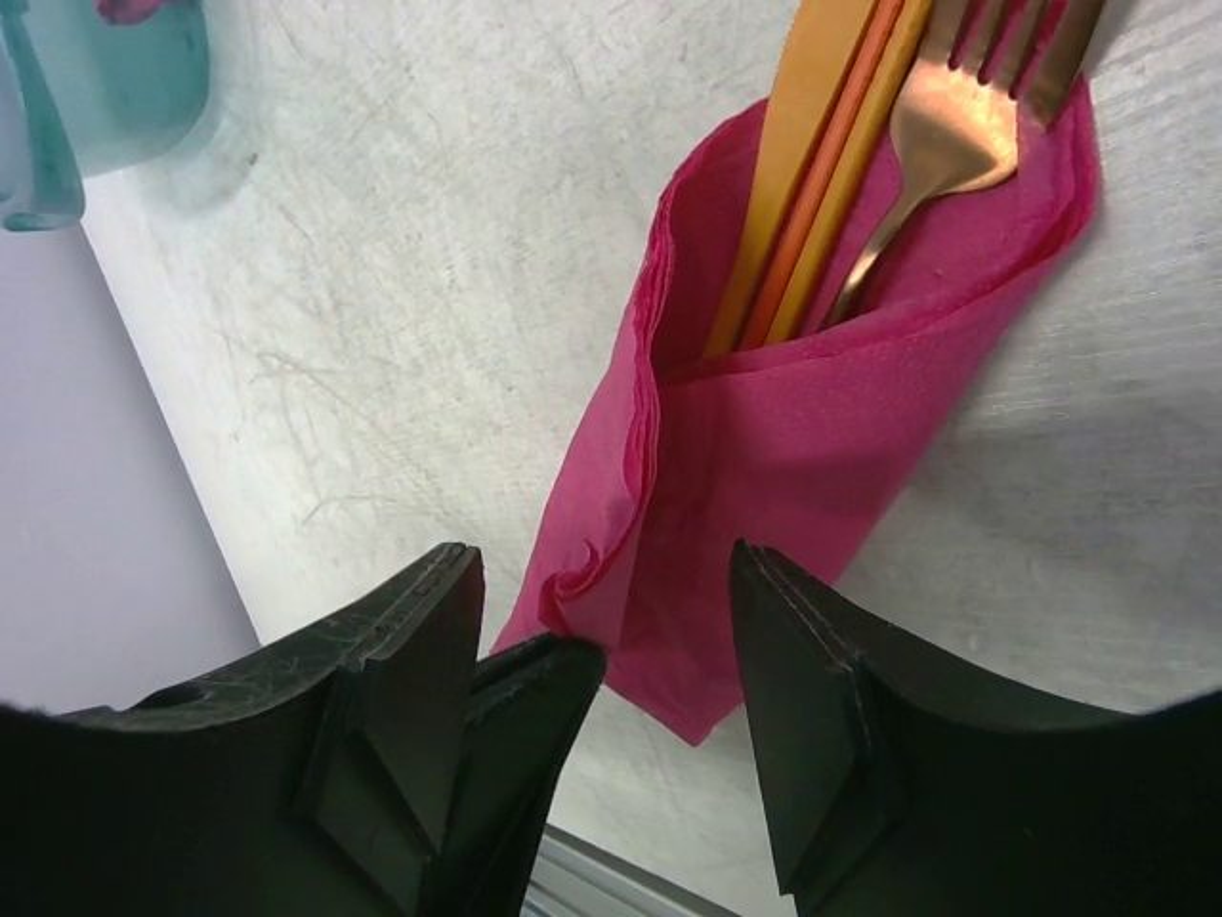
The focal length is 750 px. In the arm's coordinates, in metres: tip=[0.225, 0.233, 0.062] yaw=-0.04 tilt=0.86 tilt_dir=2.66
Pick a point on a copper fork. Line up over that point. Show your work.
Copper fork: pixel (957, 115)
Going straight down, the gripper lands at: (630, 528)
Gap right in the image ≈ 0.027 m
Gap up in the image ≈ 0.077 m
Image right, in the arm's axes = (cos(yaw), sin(yaw)) = (cos(-0.04), sin(-0.04)) = (0.999, -0.040)
Image up, in the arm's axes = (-sin(yaw), cos(yaw)) = (0.040, 0.999)
Move = gap right · image right + gap up · image up = 0.027 · (0.999, -0.040) + 0.077 · (0.040, 0.999) = (0.030, 0.076) m
New position = tip + move = (0.225, 0.233) + (0.030, 0.076) = (0.255, 0.309) m
Distance to move = √(0.030² + 0.076²) = 0.082 m
Lined up before moving (within 0.02 m)? 0.082 ≥ 0.02, so no
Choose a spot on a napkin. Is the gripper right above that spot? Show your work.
Napkin: pixel (783, 447)
Going straight down, the gripper lands at: (630, 528)
Gap right in the image ≈ 0.014 m
Gap up in the image ≈ 0.012 m
Image right, in the arm's axes = (cos(yaw), sin(yaw)) = (cos(-0.04), sin(-0.04)) = (0.999, -0.040)
Image up, in the arm's axes = (-sin(yaw), cos(yaw)) = (0.040, 0.999)
Move = gap right · image right + gap up · image up = 0.014 · (0.999, -0.040) + 0.012 · (0.040, 0.999) = (0.014, 0.011) m
New position = tip + move = (0.225, 0.233) + (0.014, 0.011) = (0.239, 0.244) m
Distance to move = √(0.014² + 0.011²) = 0.018 m
Lined up (within 0.02 m)? 0.018 < 0.02, so yes
